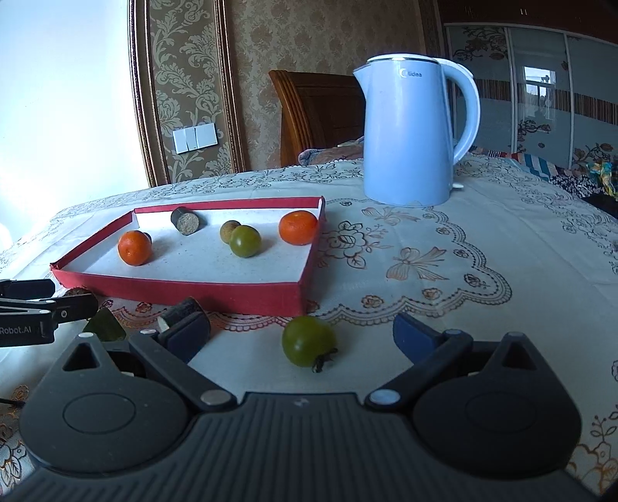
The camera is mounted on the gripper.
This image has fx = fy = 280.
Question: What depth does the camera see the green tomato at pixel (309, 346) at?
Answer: 6.4 inches

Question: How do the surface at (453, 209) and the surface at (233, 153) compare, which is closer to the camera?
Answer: The surface at (453, 209)

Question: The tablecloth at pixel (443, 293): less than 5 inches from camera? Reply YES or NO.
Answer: NO

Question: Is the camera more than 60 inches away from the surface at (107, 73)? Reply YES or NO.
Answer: NO

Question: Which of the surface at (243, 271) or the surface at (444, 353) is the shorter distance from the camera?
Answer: The surface at (444, 353)

